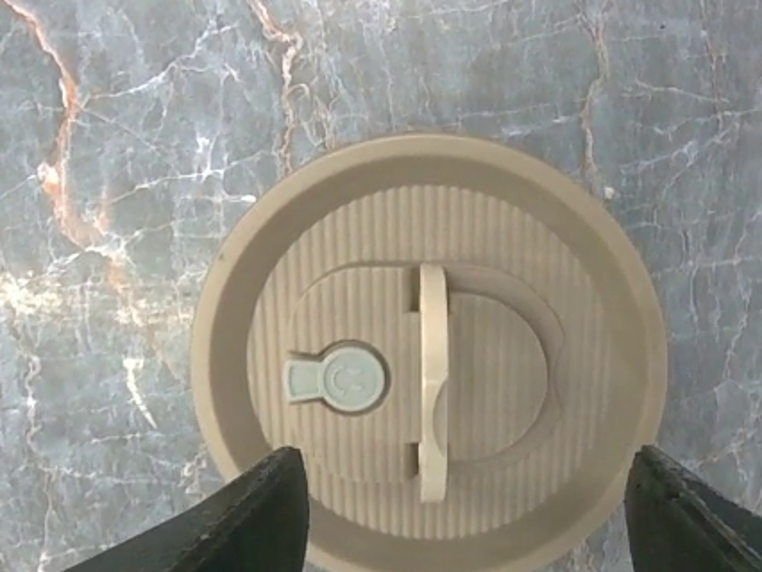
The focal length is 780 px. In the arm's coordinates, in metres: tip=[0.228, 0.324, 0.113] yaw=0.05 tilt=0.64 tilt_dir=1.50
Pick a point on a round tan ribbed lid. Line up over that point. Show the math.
Round tan ribbed lid: at (430, 344)
Going straight down, the gripper lands at: (454, 401)
Offset right in the picture ≈ -0.006 m
Offset up in the picture ≈ 0.018 m
Picture right, in the arm's axes = (cos(yaw), sin(yaw)) = (cos(0.05), sin(0.05)) = (0.999, 0.050)
Picture up, in the arm's axes = (-sin(yaw), cos(yaw)) = (-0.050, 0.999)
Move = offset right * picture right + offset up * picture up = -0.006 * (0.999, 0.050) + 0.018 * (-0.050, 0.999) = (-0.007, 0.018) m
New position = tip + move = (0.228, 0.324) + (-0.007, 0.018) = (0.221, 0.342) m
Distance to move = sqrt((-0.007)^2 + 0.018^2) = 0.019 m
Lined up already (within 0.02 m)? 0.019 < 0.02, so yes
